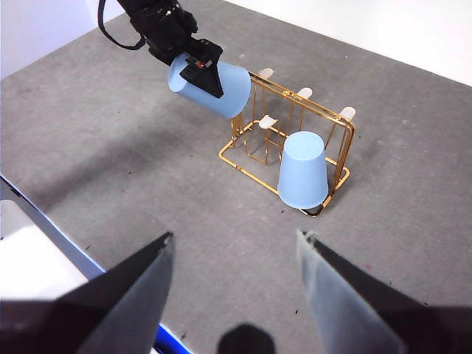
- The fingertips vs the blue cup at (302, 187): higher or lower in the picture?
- Lower.
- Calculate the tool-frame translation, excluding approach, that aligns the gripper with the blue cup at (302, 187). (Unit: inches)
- Right: 3.5 in / down: 4.6 in.
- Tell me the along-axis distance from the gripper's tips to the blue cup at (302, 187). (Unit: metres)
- 0.328 m.
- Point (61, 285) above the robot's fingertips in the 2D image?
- No.
